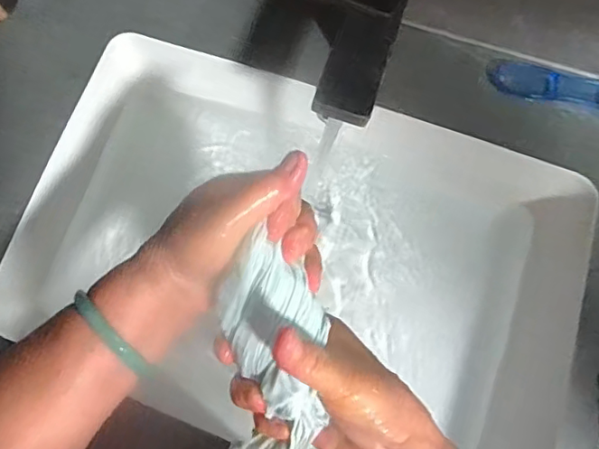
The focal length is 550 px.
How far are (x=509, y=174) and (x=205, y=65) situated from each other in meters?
0.336

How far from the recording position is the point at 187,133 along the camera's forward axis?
641 mm

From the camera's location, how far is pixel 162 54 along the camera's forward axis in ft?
1.928

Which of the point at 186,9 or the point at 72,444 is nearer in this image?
the point at 72,444

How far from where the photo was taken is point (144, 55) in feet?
1.909

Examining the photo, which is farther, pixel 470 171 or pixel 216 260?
pixel 470 171

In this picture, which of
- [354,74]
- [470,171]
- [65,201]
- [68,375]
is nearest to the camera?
[68,375]

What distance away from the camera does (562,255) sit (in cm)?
57.4

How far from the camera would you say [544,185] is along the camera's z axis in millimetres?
597

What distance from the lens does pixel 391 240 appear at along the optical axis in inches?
25.29

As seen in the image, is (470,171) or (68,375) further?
(470,171)

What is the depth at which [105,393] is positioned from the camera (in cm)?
35.6

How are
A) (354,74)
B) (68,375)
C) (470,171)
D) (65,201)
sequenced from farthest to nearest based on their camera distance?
(470,171), (65,201), (354,74), (68,375)

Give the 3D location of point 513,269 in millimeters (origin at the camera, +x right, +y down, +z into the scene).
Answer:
(205, 40, 617)

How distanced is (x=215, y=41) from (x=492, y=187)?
0.329 m

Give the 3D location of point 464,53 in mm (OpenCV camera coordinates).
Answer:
(161, -176, 587)

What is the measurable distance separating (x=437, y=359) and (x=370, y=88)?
0.308 metres

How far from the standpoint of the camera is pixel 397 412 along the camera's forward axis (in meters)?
0.372

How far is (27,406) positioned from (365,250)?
40.0 cm

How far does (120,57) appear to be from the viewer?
0.568 metres

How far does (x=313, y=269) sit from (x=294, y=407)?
91mm

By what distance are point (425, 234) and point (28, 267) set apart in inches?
16.50

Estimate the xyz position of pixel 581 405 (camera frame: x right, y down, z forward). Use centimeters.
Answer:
(21.6, 13.9, 51.8)
